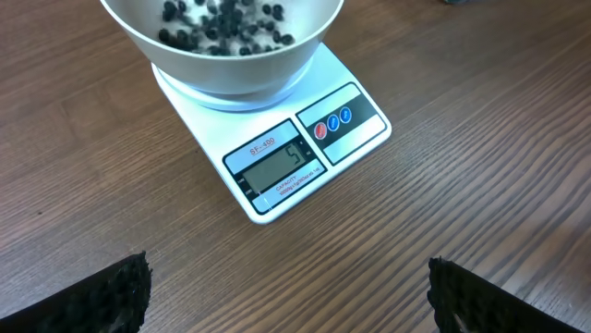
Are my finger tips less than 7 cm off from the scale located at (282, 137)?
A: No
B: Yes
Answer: A
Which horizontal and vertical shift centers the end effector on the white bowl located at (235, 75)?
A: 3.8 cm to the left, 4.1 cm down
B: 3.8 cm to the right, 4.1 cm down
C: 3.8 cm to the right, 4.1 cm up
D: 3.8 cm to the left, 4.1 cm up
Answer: D
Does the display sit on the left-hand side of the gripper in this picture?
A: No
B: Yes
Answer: B
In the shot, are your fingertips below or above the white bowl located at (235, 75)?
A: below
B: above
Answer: A
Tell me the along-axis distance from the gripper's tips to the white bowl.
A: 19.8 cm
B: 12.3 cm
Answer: B
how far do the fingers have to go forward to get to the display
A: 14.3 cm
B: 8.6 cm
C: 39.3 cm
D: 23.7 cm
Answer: A
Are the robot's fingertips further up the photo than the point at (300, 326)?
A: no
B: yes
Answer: B
